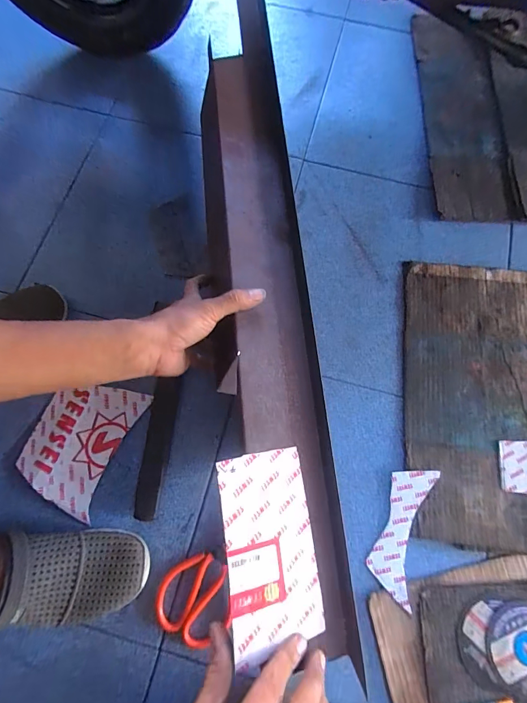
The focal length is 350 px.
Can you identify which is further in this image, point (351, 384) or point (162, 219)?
point (162, 219)

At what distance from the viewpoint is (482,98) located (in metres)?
0.689

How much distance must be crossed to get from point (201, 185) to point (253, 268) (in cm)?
35.4

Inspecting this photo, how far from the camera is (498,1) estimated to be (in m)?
0.431

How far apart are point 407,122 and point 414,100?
0.040 metres

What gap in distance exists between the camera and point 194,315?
347 mm

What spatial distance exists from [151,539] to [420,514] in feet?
1.231

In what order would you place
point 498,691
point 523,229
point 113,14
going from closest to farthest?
point 498,691 → point 523,229 → point 113,14

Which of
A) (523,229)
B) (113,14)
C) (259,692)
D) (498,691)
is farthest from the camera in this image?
(113,14)

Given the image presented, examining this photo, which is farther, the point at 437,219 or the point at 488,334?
the point at 437,219

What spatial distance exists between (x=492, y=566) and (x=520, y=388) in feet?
0.848

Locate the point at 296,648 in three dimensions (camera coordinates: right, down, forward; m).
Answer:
(0.028, 0.245, 0.296)

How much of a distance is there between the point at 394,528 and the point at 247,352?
34.2cm

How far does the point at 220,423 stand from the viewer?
0.533m

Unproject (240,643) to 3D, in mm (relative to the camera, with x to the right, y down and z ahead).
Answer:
(-18, 234, 289)

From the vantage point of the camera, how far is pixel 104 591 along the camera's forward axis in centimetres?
45.0

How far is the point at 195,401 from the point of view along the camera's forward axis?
1.759ft

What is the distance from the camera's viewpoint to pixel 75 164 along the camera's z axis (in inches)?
27.16

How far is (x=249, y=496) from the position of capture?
12.61 inches

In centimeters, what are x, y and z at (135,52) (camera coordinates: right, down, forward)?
(-27.0, -63.6, 72.8)

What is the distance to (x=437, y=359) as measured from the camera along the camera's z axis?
550mm

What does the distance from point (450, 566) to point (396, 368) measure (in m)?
0.280

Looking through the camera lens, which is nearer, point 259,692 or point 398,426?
point 259,692
